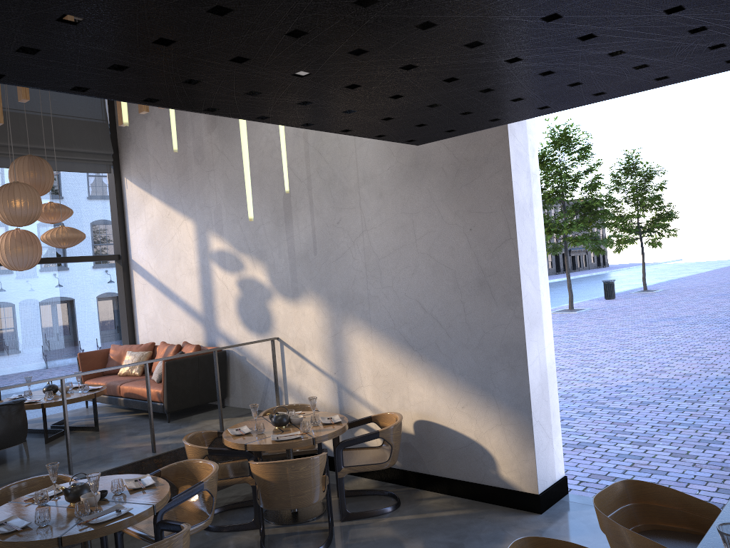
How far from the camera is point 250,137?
7140 millimetres

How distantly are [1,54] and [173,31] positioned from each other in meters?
0.17

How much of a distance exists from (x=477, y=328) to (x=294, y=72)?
15.7ft

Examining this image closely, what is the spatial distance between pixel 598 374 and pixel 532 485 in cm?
619

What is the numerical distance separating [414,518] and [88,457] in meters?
3.10

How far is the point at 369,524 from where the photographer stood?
513 centimetres

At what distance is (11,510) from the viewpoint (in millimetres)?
3963

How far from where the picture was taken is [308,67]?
2.31 feet

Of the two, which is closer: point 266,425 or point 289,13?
point 289,13

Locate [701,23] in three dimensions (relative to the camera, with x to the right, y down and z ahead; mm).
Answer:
(357, -266, 671)

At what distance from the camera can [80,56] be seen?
611 millimetres

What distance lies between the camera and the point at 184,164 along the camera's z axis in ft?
26.3

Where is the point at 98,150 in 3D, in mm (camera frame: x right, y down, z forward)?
(-3716, -1726, 8822)

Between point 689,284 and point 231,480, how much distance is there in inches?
1201

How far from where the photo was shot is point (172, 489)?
19.3 ft

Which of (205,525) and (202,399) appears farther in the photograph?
(202,399)

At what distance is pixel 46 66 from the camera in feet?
2.07

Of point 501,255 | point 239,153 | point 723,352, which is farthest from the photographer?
point 723,352

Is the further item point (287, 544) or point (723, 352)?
point (723, 352)

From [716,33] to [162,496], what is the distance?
4.04 metres

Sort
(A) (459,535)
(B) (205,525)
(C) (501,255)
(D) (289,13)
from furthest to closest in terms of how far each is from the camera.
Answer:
1. (C) (501,255)
2. (A) (459,535)
3. (B) (205,525)
4. (D) (289,13)

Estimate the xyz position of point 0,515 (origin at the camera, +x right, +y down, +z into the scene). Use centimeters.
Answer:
(-224, 148, 389)

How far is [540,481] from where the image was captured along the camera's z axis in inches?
201
